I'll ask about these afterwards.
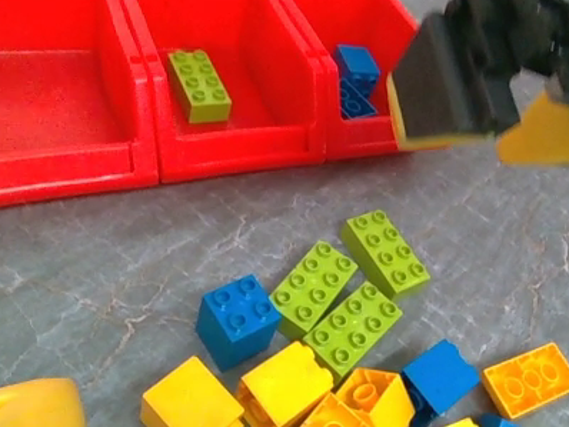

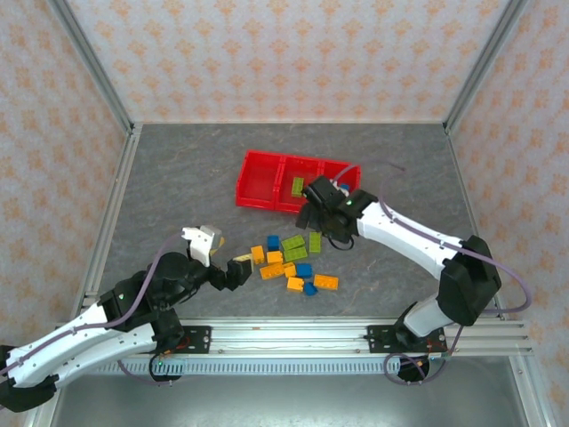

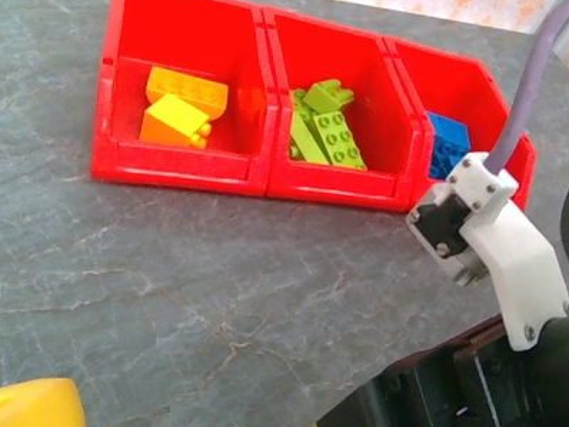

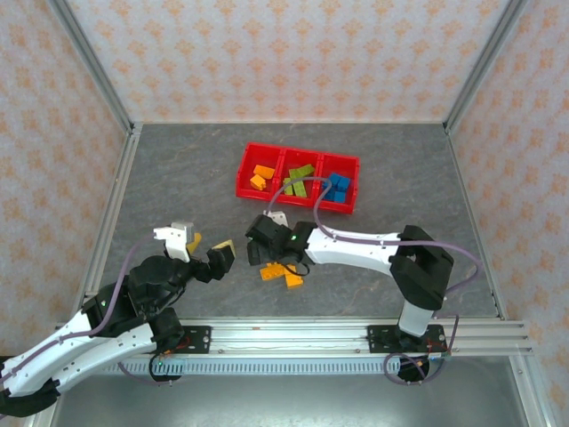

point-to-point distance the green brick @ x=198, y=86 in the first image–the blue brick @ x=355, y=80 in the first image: 0.136m.
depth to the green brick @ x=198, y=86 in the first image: 0.441m.
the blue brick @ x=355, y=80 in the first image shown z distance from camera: 0.484m.
